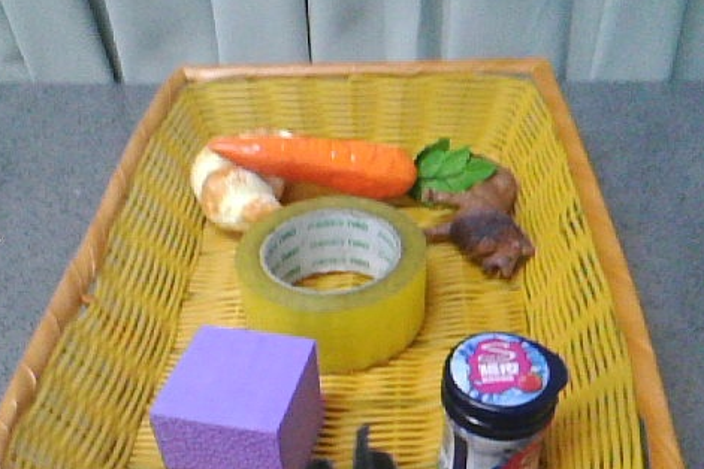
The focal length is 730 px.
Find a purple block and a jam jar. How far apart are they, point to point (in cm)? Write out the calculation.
Purple block: at (238, 414), depth ≈ 31.3 cm
Jam jar: at (501, 421), depth ≈ 29.1 cm
Gap across the image ≈ 10.7 cm
Depth gap = 31.3 − 29.1 = 2.2 cm
Straight-line distance = √(gap across the image² + depth gap²) = √(10.7² + 2.2²) = 10.9 cm
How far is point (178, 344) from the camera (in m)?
0.438
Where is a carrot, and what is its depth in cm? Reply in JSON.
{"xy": [313, 160], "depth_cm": 48.5}
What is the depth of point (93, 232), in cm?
43.5
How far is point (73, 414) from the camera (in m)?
0.357
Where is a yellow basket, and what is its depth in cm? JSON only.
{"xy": [73, 332], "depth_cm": 38.2}
